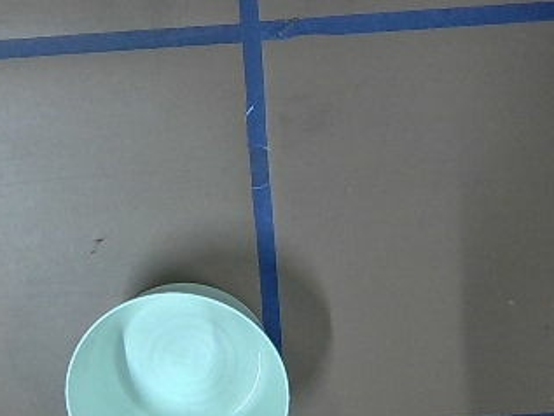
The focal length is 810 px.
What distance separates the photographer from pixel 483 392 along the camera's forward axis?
475 mm

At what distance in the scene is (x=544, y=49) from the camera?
0.420m

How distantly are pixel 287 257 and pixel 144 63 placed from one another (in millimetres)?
131

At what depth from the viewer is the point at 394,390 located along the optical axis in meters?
0.476

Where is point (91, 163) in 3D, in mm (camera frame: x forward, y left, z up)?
(444, 101, 24)

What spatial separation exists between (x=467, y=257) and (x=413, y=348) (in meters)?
0.062

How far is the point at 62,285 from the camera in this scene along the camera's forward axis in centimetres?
46.4

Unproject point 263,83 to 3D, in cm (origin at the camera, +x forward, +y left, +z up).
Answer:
(42.9, 0.7, 6.6)

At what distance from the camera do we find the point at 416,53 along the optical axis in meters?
0.423

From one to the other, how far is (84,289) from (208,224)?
0.266ft

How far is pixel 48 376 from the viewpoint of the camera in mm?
480

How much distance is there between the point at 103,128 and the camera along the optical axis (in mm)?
438

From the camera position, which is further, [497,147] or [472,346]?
[472,346]

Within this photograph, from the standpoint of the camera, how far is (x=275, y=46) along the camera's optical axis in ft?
1.390

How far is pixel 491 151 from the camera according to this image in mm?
436

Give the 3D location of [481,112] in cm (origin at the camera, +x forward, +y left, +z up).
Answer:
(43.0, -10.9, 5.1)

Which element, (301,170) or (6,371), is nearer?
(301,170)

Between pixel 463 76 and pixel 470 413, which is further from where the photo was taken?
pixel 470 413

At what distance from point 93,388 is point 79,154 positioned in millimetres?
129

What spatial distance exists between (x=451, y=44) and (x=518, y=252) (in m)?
0.122

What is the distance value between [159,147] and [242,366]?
5.29 inches
